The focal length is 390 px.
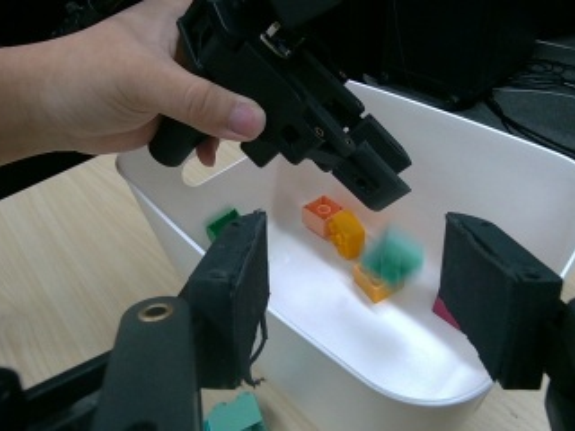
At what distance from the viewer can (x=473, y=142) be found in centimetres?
25.0

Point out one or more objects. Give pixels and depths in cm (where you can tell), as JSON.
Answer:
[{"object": "green brick", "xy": [223, 219]}, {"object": "yellow brick", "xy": [347, 234], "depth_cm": 34.0}, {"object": "orange brick", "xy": [322, 214], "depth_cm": 37.1}]

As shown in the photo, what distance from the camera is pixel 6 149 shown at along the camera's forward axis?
213 mm

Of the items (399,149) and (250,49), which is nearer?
(250,49)

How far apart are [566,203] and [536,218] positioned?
2.4 cm

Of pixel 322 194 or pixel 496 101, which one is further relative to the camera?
pixel 496 101

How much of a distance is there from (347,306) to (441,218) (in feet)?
0.346

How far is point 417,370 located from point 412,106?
19.2 cm

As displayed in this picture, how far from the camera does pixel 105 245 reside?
16.51 inches

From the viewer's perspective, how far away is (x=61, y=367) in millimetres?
324

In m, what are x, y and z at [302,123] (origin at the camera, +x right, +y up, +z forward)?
(0.007, 0.041, 0.174)

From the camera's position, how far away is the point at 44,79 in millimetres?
187

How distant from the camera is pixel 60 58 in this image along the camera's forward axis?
0.184m

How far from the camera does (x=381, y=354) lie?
0.946 feet

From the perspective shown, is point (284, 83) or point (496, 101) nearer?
point (284, 83)

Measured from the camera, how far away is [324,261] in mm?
361

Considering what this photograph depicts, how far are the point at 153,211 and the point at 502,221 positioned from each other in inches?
8.91

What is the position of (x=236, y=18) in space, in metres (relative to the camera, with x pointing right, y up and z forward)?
(-0.021, 0.083, 0.166)
